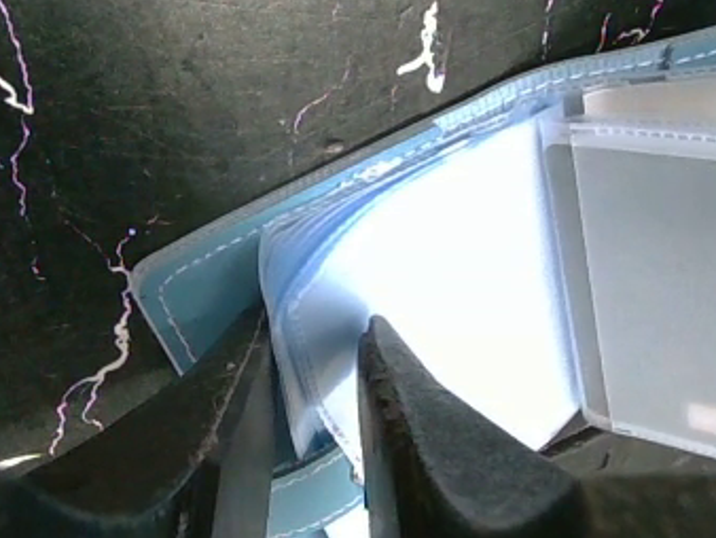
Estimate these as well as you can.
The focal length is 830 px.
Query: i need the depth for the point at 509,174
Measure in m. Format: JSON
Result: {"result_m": 0.151}
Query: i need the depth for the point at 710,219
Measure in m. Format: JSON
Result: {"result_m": 0.144}
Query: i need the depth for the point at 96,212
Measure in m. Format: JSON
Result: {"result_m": 0.124}
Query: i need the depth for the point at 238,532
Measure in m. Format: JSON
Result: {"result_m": 0.091}
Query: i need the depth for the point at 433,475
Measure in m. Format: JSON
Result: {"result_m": 0.077}
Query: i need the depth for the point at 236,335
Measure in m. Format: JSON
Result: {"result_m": 0.127}
